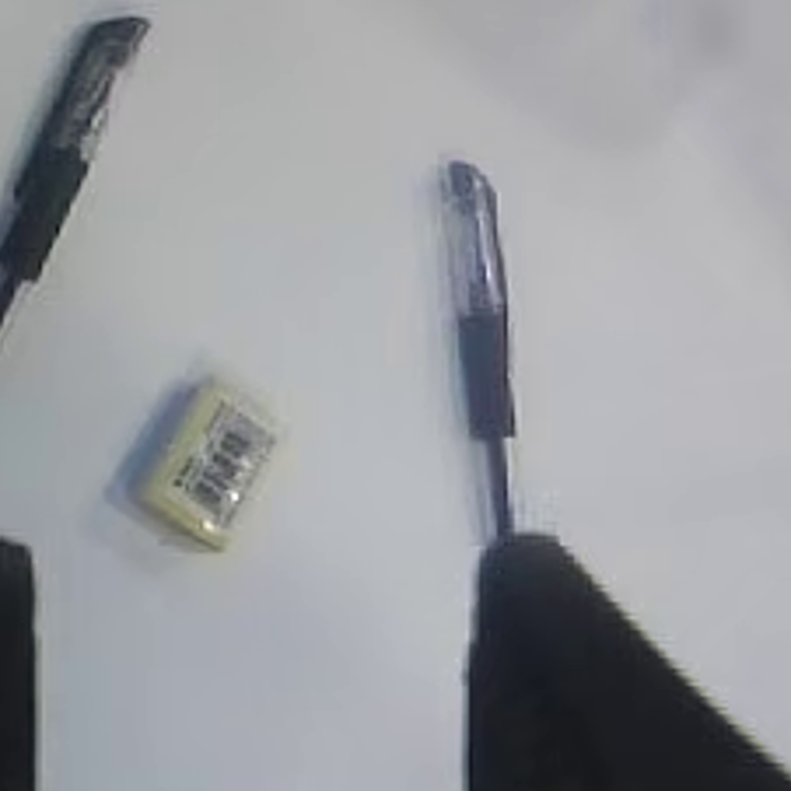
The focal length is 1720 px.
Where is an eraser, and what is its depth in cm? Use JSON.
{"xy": [208, 463], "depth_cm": 37.1}
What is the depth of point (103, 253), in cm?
38.5
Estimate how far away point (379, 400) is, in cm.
40.4
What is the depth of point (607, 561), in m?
0.418
